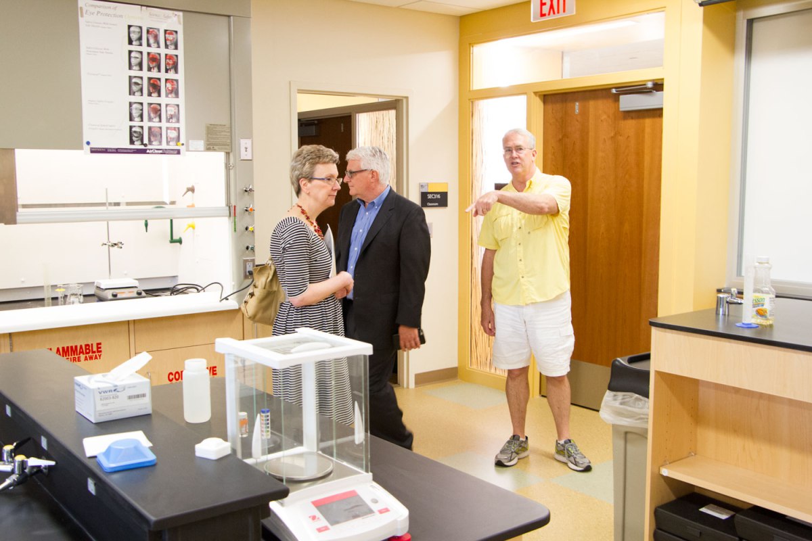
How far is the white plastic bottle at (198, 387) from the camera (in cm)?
202.1
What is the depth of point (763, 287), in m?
2.639
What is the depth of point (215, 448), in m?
1.557
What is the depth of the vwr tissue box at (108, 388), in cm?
184.3
